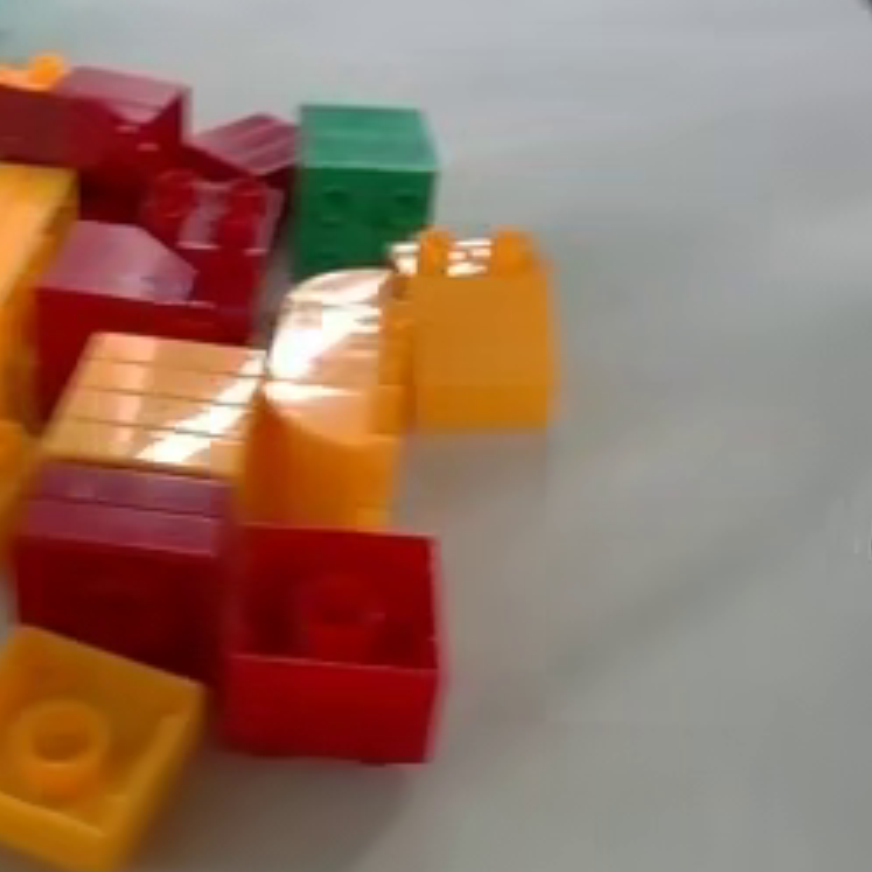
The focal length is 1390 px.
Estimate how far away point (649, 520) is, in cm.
26.5
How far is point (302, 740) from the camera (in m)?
0.198
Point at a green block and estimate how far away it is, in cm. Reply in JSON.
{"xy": [365, 159], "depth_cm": 31.6}
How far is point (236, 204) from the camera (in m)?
0.298
